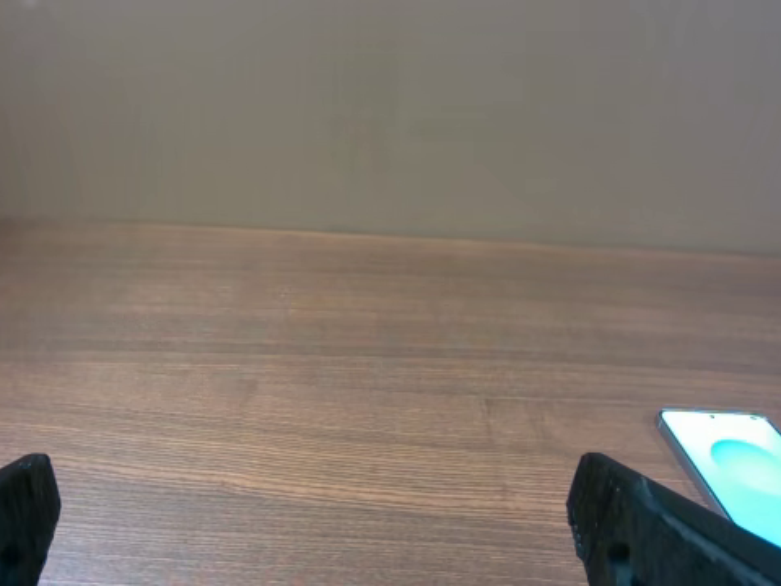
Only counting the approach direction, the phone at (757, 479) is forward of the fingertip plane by 0.158 m.
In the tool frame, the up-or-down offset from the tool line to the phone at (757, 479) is 0.161 m down.
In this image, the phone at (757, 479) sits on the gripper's right.
